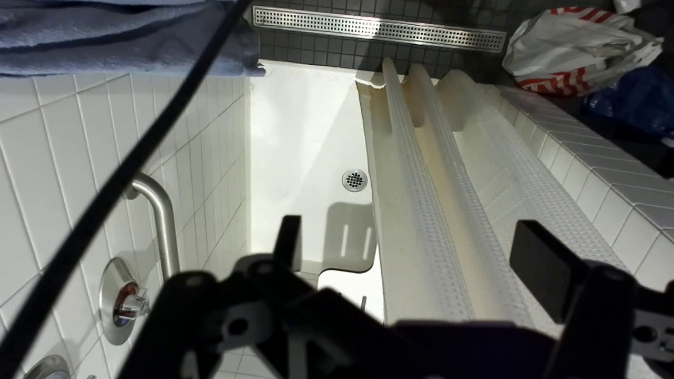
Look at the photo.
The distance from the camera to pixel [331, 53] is 150 centimetres.
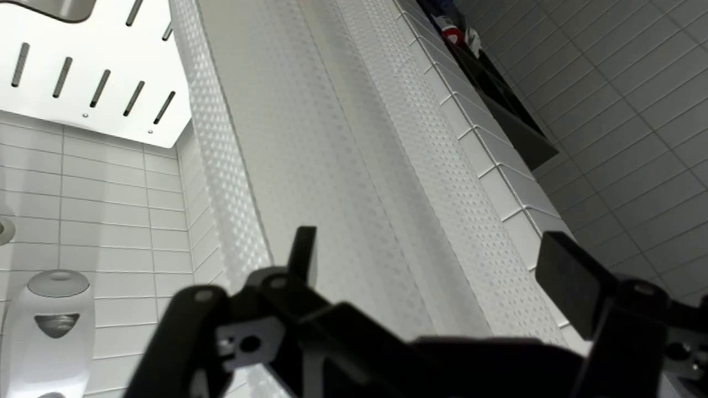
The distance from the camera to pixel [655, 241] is 122 centimetres.
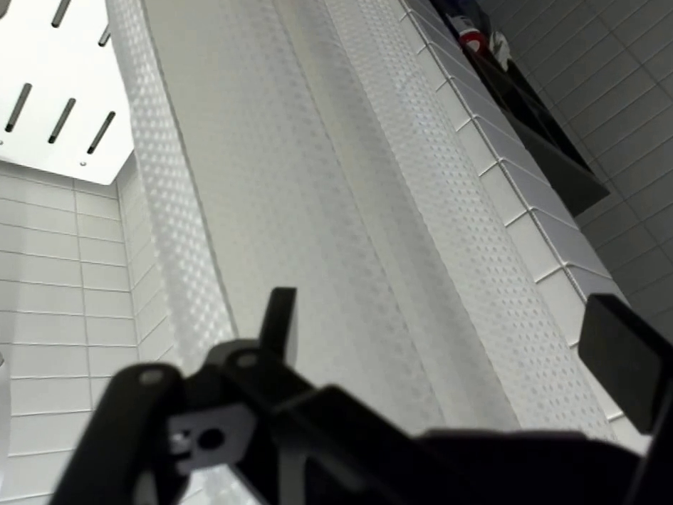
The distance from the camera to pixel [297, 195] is 26 centimetres.
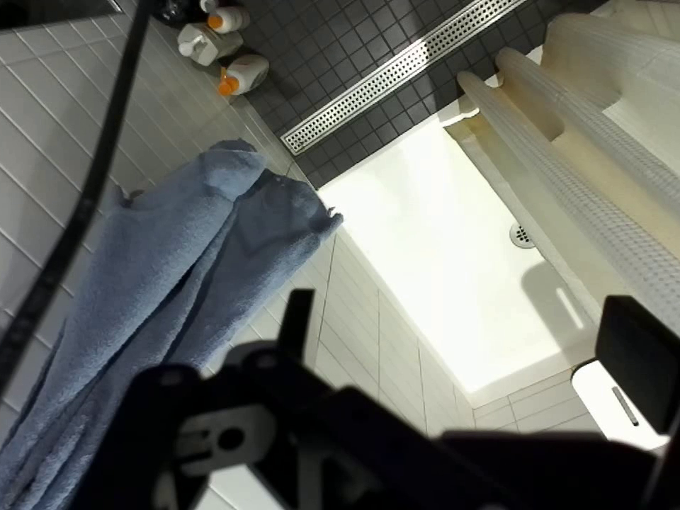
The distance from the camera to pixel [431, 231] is 162 centimetres.
